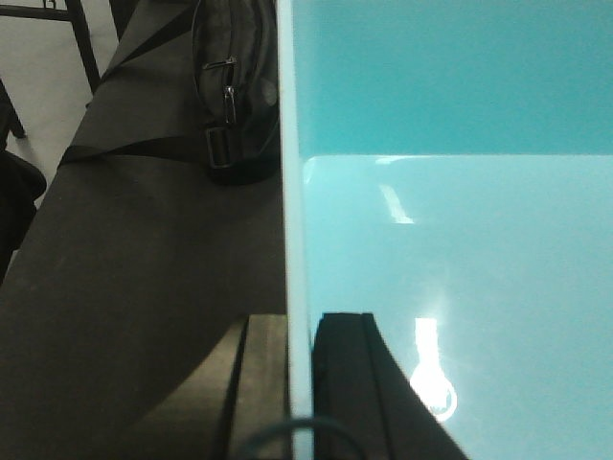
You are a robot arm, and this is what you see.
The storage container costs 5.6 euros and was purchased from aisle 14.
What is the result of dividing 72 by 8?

The result of dividing 72 by 8 is 9.

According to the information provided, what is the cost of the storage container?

The storage container costs 5.6 euros.

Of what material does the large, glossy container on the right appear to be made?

Smooth, glossy plastic

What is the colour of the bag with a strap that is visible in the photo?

The bag is black.

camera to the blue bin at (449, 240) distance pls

about 8.4 inches

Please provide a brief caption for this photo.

Robot gripper above an open bin

